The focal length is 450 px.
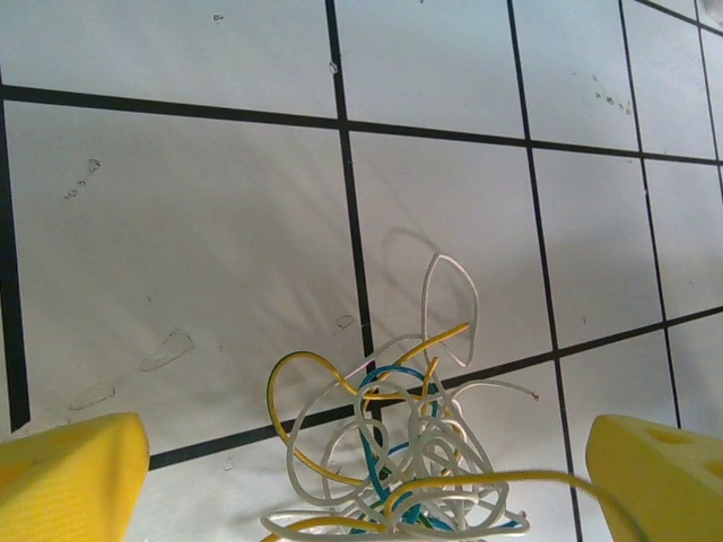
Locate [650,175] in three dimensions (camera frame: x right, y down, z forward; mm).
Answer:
(173, -58, 264)

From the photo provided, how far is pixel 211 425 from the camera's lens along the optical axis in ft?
0.425

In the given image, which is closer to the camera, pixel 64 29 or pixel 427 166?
pixel 64 29

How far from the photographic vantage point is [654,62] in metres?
0.278

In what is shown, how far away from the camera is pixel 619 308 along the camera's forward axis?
0.775 ft

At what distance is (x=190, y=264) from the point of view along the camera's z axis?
13.1cm

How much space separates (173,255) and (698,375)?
306mm

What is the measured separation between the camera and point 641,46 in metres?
0.271

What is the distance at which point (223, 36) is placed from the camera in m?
0.141

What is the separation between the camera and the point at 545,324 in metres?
0.205

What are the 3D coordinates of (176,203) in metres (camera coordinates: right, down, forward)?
(-0.053, -0.020, 0.130)

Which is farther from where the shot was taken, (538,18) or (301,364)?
(538,18)

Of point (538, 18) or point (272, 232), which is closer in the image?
point (272, 232)

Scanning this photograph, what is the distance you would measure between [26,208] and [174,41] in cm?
6.4

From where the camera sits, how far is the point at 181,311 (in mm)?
128

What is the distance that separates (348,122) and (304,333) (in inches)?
3.04

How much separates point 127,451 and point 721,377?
0.345 m
